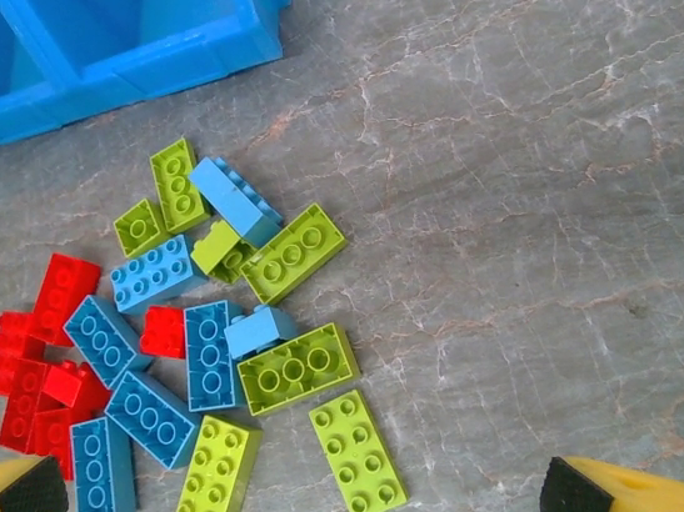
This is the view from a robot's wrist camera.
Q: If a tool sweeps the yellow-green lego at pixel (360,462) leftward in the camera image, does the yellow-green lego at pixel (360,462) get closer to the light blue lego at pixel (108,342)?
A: yes
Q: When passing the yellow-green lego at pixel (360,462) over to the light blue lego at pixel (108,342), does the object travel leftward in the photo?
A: yes
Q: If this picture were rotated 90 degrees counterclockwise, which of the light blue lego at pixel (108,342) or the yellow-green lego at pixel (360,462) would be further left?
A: the light blue lego
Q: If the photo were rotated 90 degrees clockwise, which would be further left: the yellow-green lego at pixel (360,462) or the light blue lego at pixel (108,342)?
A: the yellow-green lego
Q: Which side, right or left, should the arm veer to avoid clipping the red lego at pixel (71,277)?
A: right
